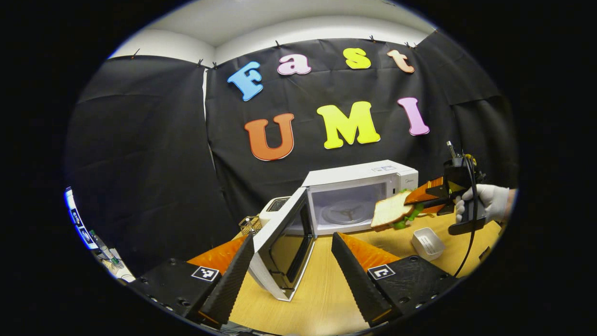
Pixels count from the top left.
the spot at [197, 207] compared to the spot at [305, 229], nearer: The spot at [305, 229].
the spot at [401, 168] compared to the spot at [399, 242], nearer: The spot at [399, 242].
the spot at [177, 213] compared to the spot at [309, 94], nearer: The spot at [177, 213].
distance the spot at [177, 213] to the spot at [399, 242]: 1010 mm.
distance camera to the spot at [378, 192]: 534 mm.
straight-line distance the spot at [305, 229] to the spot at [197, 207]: 656 mm.
